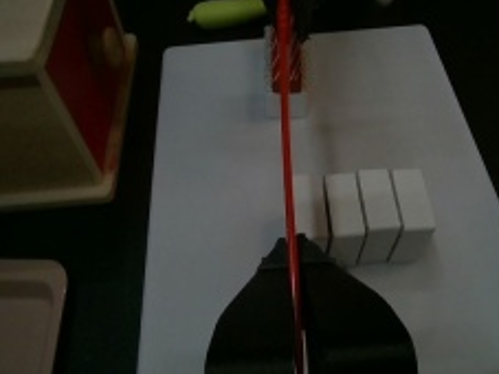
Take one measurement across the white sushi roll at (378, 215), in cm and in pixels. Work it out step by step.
True size: about 2.1 cm
Opposite edges: (367, 216), (400, 215)
Apparent size = sqrt((400 - 367)^2 + (216 - 215)^2) = 33 px
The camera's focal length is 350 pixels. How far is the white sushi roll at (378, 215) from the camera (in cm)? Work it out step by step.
Distance = focal length * true size / apparent size = 350 * 2.1 / 33 = 22.3 cm
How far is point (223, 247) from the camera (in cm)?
25.1
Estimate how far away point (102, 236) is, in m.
0.256
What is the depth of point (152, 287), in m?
0.238
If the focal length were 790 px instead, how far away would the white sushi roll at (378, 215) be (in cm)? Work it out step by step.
Distance = focal length * true size / apparent size = 790 * 2.1 / 33 = 50.3 cm
